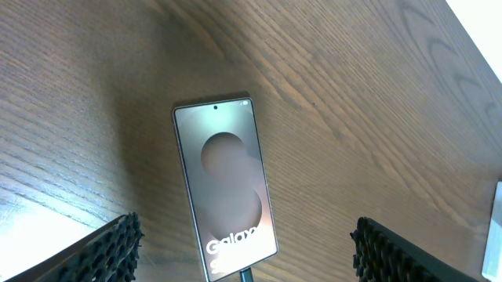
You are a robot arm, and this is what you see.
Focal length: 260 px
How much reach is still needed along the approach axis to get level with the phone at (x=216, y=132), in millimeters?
139

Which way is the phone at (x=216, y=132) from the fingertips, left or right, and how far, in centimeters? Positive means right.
-3.2

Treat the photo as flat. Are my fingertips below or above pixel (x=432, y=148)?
below

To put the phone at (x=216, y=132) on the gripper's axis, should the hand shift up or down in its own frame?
down

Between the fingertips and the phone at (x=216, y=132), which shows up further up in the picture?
the phone at (x=216, y=132)

